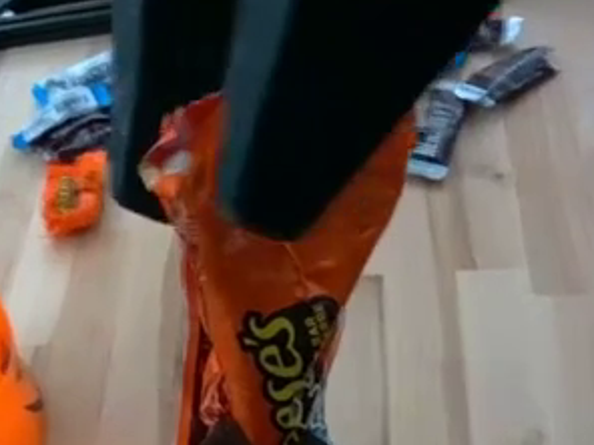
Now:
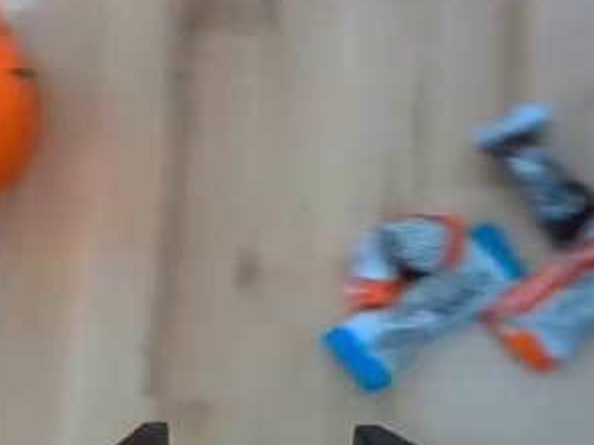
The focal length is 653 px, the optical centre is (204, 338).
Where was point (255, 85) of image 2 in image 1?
hidden
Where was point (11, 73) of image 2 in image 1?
[25, 409]
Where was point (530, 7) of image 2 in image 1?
[466, 362]
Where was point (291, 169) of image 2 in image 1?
out of view
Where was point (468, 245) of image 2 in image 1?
out of view
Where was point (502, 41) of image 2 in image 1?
[446, 389]
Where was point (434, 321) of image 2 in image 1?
out of view
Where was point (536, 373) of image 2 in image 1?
out of view
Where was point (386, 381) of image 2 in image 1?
out of view
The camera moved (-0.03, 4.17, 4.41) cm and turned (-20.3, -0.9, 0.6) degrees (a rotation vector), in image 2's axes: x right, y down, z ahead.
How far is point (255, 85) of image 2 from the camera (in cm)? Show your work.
Match in image 1: hidden, so can't triangulate
Estimated depth ~ 33.9 cm
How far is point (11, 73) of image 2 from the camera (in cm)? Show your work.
Match in image 1: (25, 409)
Lens distortion: small
With the camera's turn undone = (25, 409) rotated by (20.3, 0.9, -0.6) degrees = (31, 176)
Parallax in y = 176 - 73 = 103 px
Pixels from centre = 176 - 338 = -162 px
Depth = (focal length * move down - pixels from centre * move ahead) / parallax = (653 * 4.17 - (-162) * 4.41) / 103 = (2723.01 - (-714.42)) / 103 = 3437.43 / 103 = 33.4 cm
